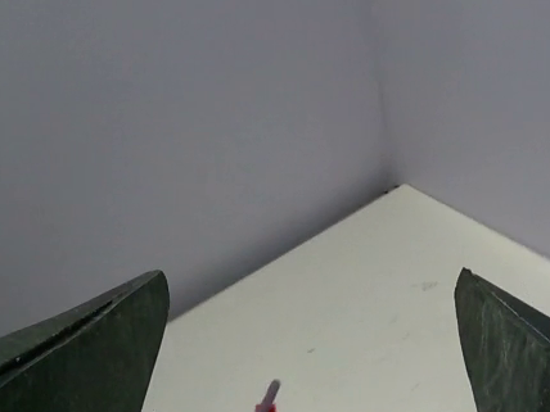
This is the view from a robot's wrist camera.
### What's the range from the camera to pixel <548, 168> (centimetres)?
70.3 centimetres.

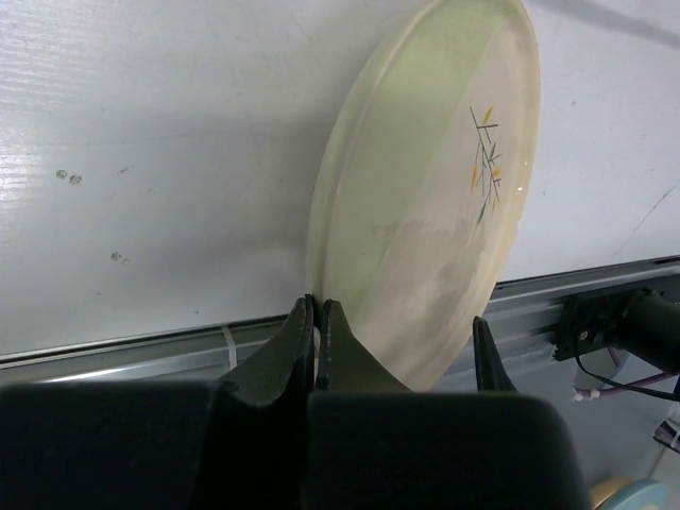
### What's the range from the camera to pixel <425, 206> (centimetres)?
21.4 centimetres.

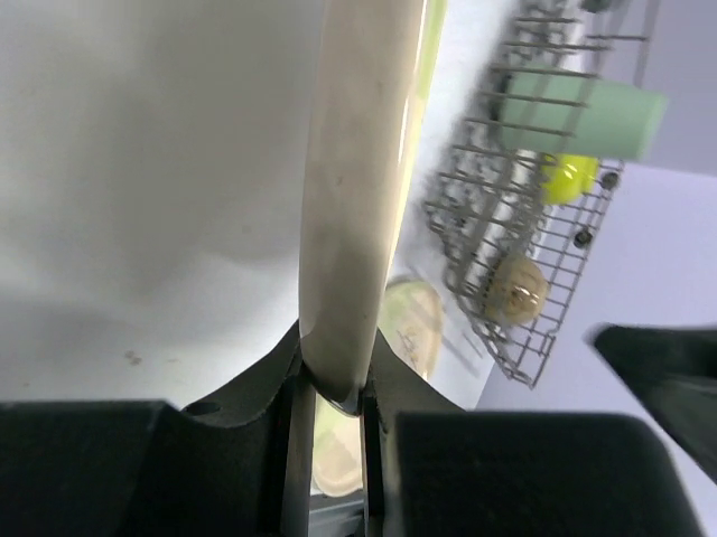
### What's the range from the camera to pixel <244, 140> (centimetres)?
21.4 centimetres.

